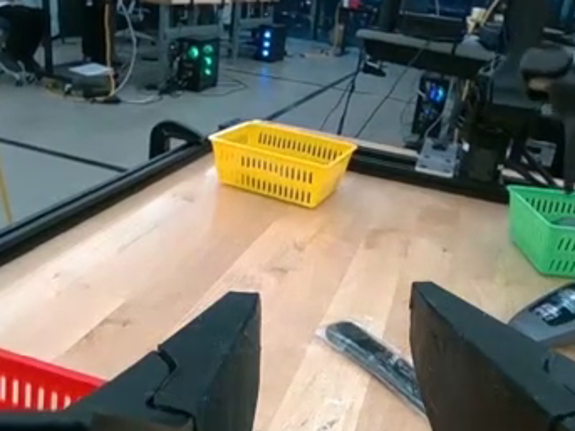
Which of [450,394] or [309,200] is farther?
[309,200]

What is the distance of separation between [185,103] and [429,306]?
12.934 ft

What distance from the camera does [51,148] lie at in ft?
8.991

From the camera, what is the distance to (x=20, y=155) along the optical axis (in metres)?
2.646

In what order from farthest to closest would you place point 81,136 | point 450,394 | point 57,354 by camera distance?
point 81,136 > point 57,354 > point 450,394

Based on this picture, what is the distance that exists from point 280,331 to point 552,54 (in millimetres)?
290

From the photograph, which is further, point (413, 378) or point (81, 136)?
point (81, 136)

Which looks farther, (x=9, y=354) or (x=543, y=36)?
(x=543, y=36)

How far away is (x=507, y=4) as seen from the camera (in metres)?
0.666

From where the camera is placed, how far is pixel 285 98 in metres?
4.109

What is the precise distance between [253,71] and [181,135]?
4.546m

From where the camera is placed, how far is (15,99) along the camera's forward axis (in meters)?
3.492

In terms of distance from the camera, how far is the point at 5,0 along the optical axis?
11.635 ft

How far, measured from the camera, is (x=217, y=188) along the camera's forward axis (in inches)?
25.37

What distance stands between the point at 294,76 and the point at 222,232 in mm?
4341

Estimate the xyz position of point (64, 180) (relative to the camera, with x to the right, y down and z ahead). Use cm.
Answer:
(-100.6, -15.9, 242.9)

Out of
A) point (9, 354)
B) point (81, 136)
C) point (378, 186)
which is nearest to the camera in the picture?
point (9, 354)

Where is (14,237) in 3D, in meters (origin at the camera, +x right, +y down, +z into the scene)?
(-0.232, 0.018, 0.456)

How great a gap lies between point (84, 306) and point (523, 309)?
33.6 cm

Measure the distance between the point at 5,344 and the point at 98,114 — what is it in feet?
10.736

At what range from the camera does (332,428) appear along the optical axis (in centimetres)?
31.9

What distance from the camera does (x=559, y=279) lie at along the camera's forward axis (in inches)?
20.70

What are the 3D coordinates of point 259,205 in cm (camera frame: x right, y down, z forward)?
(-3.2, -1.1, 61.0)
